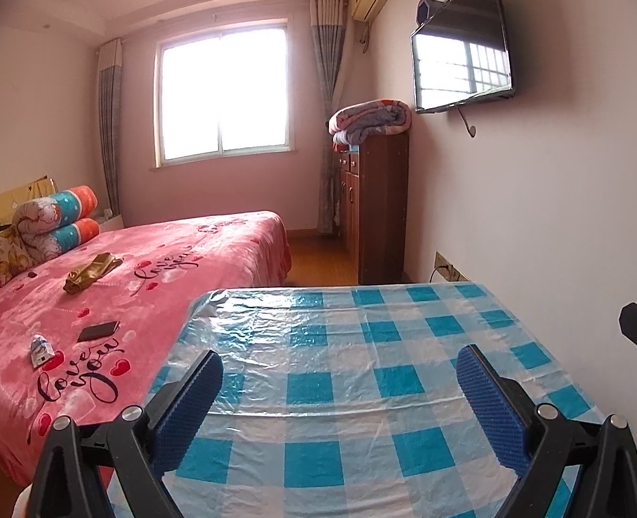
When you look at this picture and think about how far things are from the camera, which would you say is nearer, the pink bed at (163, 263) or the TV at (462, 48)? Should be the TV.
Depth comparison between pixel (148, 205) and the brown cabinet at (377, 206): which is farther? The farther one is pixel (148, 205).
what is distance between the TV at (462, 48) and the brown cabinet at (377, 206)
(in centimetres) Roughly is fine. Estimated: 110 centimetres.
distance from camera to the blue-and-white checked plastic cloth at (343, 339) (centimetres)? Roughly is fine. Looks like 43 centimetres.
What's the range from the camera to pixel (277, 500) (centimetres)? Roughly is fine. It's roughly 20 centimetres from the lens.
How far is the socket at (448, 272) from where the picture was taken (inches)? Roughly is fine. I'd estimate 48 inches.
